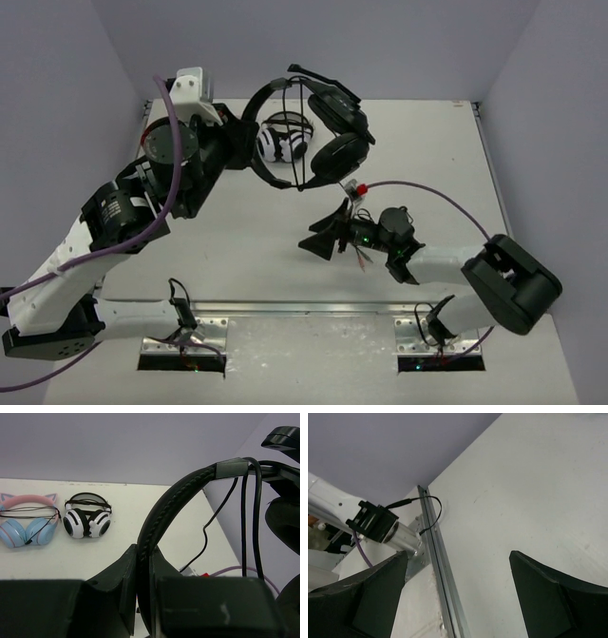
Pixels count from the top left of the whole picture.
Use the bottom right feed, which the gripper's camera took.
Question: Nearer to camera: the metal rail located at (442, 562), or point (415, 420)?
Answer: the metal rail located at (442, 562)

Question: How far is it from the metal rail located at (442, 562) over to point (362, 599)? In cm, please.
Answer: ~32.3cm

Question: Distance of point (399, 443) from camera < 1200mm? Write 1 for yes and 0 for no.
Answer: 1

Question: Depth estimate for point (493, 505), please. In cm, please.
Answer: ~39.0cm

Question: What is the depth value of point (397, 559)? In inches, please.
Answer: ~5.0in

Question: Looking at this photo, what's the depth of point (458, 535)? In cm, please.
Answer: ~41.4cm

